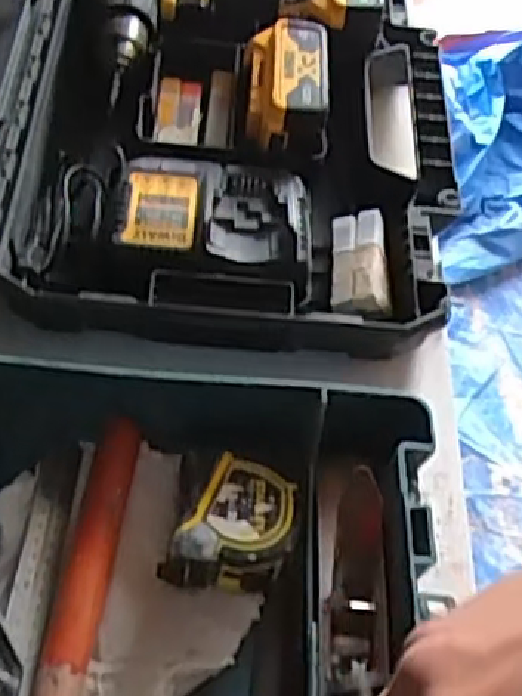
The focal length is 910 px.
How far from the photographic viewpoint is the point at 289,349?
66.4cm

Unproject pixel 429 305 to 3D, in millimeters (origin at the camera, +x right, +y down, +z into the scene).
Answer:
(117, -32, 640)

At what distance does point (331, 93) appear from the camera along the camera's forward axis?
2.362ft

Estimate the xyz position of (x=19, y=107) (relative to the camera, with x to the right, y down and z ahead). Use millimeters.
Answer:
(-187, -188, 680)

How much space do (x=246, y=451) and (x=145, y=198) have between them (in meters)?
0.202

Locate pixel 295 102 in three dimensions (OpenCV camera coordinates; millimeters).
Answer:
(26, -192, 691)

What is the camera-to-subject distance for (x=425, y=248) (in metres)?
0.670

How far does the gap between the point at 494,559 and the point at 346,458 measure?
92.5 cm

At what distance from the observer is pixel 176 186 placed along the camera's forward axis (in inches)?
26.55

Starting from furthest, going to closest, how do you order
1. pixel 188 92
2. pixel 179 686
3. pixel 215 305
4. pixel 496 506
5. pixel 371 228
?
pixel 496 506 → pixel 188 92 → pixel 371 228 → pixel 215 305 → pixel 179 686

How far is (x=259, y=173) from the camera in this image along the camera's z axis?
695 millimetres

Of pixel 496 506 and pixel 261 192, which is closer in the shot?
pixel 261 192

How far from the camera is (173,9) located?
769 mm

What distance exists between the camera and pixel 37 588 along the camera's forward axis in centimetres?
54.3

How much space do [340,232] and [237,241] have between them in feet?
0.277

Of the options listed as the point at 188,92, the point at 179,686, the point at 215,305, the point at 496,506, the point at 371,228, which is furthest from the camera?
the point at 496,506

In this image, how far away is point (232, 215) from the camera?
2.182 ft

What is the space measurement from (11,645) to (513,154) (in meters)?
1.573

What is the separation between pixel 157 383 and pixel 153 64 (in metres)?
0.321

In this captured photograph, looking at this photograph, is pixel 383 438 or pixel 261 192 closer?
pixel 383 438

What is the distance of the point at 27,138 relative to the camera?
676 millimetres

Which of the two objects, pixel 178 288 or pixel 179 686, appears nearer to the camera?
pixel 179 686

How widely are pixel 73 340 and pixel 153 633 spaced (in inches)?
8.34
